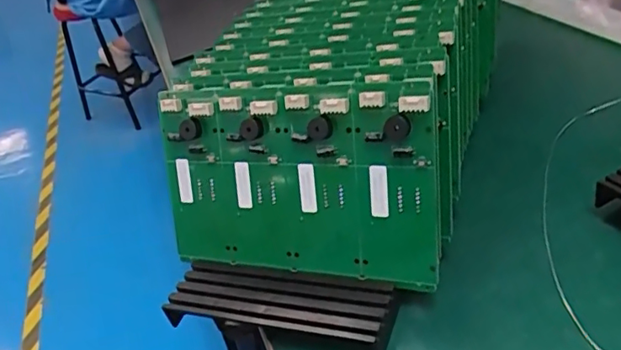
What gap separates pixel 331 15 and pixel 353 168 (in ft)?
0.482

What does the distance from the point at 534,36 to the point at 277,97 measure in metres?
0.365

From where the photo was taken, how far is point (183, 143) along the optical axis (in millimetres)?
367

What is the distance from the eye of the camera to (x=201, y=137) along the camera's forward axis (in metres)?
0.361

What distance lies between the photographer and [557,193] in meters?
0.380

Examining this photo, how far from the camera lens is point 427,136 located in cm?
29.9

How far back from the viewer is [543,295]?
0.316m

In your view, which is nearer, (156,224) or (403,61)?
(403,61)

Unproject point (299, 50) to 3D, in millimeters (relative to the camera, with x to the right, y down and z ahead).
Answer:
(-7, -82, 373)

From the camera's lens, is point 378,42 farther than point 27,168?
No

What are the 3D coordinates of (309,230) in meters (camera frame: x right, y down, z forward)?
(-0.001, 0.035, 0.349)

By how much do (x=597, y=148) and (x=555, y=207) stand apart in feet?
0.242

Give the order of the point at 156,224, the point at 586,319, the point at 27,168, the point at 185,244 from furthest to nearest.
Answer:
the point at 27,168, the point at 156,224, the point at 185,244, the point at 586,319

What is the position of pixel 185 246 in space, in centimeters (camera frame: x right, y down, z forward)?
(-8.7, 5.0, 39.4)

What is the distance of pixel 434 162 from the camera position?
30.5cm

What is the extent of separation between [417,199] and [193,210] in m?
0.160

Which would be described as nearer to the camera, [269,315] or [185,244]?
[269,315]

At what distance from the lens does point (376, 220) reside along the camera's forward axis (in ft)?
1.071

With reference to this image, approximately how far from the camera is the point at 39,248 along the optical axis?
5.882 ft

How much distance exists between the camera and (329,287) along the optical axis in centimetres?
33.9

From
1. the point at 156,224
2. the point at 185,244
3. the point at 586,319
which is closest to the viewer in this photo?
the point at 586,319

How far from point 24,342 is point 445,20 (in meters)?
1.490

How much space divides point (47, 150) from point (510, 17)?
2340 mm
